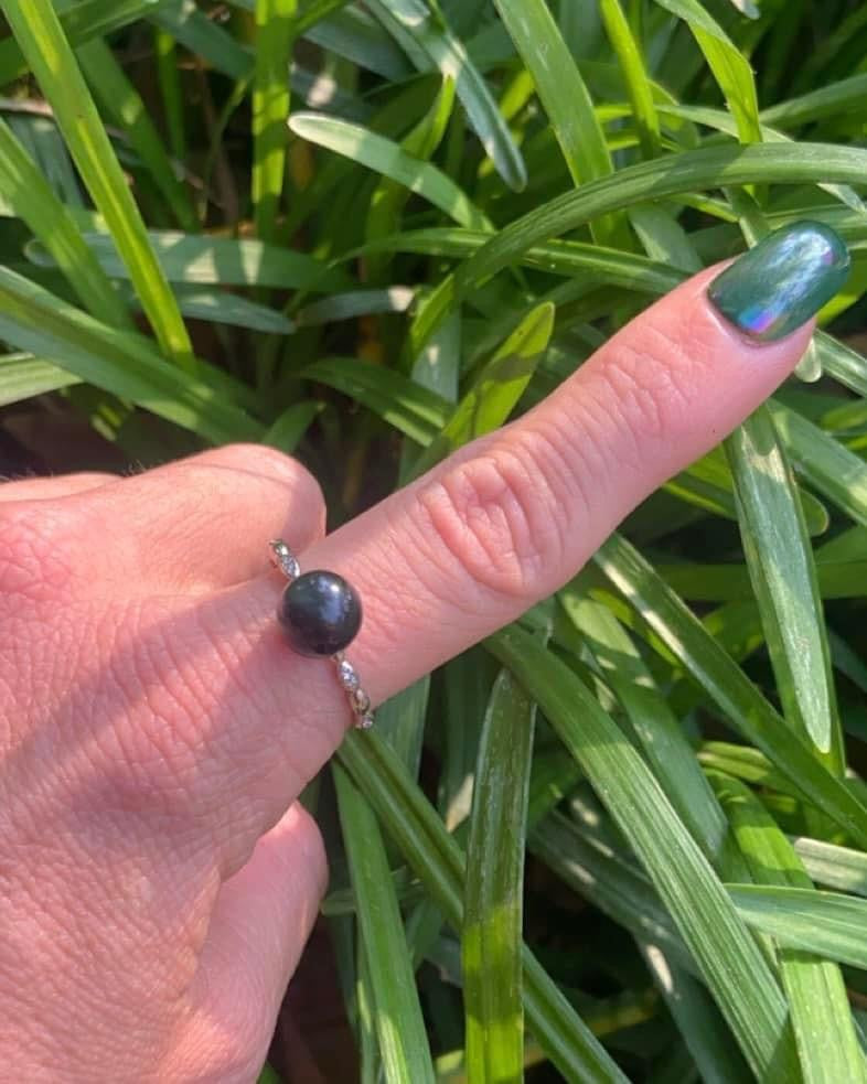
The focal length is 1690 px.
<question>The spot at pixel (171, 816) from the silver ring at (336, 657), distance? Tell me briefly.</question>
<answer>About 2.2 centimetres, straight-line.</answer>
<question>Could you figure out which of the ring at (321, 622) and the spot at pixel (311, 100) is farther away? Answer in a sentence.</question>
<answer>It would be the spot at pixel (311, 100).</answer>
<question>Work out how far the spot at pixel (619, 869) is from the camera's viewpoint. Tell me briefly.</question>
<answer>About 21.2 centimetres.</answer>
<question>From where this photo was taken, how far away is the silver ring at (336, 657)? Tell me briefly.</question>
<answer>Maybe 16.4 centimetres.</answer>
<question>How far is the spot at pixel (66, 755) from where the picture was taken? Tell me briefly.</question>
<answer>Estimated at 16.0 centimetres.</answer>
<question>Depth of the spot at pixel (171, 816) from the viewer? Tell me briefly.</question>
<answer>Depth: 16.0 centimetres.</answer>
<question>How far is it from the spot at pixel (619, 869) over to the ring at (321, 622)? Tell me briefly.</question>
<answer>Somewhere around 7.2 centimetres.</answer>
